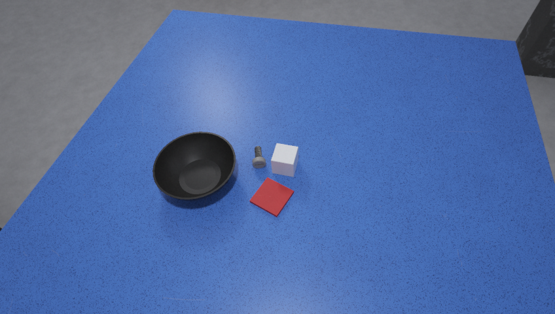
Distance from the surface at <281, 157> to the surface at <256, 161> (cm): 4.6
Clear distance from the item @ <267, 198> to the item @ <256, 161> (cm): 2.3
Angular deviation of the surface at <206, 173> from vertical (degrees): 90
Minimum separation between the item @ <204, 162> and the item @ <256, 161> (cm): 3.2
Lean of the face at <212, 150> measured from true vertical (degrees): 43
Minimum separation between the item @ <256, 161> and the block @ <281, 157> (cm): 1.3
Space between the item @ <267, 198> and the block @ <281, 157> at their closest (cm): 1.3
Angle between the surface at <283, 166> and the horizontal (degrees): 89
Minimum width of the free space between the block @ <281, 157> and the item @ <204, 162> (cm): 5.5
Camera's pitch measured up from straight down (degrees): 37
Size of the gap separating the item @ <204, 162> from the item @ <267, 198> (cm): 4.4
